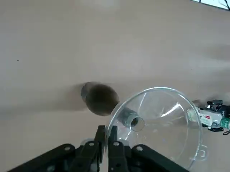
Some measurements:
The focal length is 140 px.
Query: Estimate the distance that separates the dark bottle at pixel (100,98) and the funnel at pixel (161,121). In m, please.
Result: Around 0.179 m.
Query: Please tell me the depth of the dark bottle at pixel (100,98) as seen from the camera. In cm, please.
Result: Somewhere near 33.3 cm.
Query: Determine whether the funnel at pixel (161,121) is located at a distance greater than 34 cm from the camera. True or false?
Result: False
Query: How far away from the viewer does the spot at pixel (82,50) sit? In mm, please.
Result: Its depth is about 467 mm.
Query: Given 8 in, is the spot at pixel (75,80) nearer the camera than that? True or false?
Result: False
